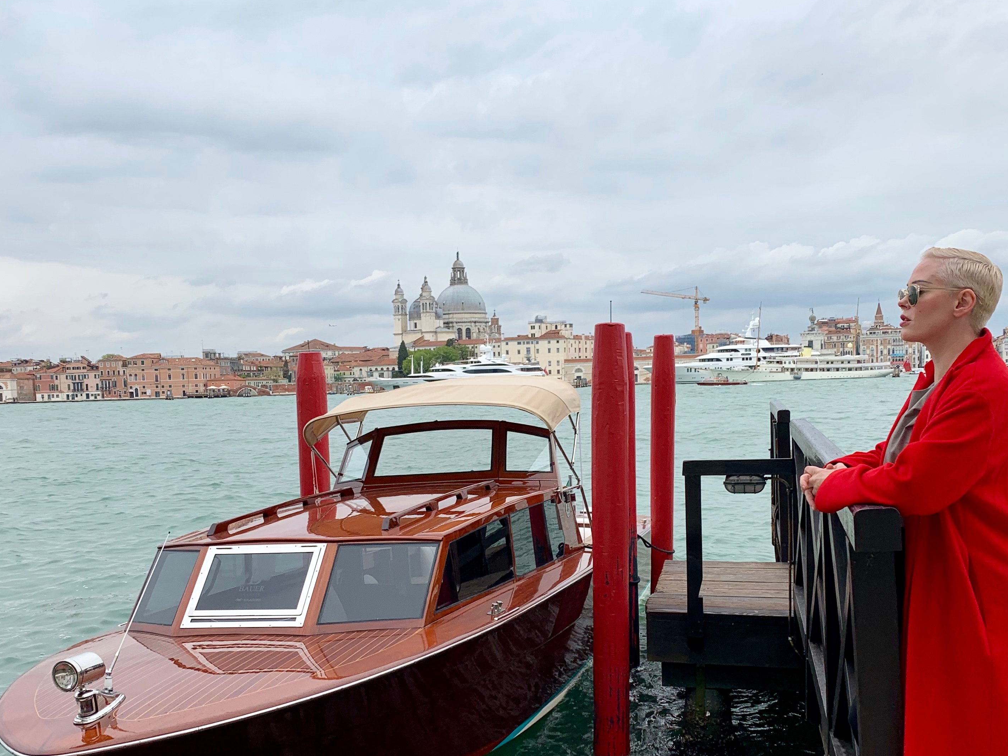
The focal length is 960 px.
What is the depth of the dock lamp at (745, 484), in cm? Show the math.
Edge pixels: (723, 483), (766, 483)
True size ≈ 32.0 cm
Apparent size = 766 - 723 = 43 px
Distance from the camera = focal length × true size / apparent size = 960 × 32.0 / 43 = 714.4 cm
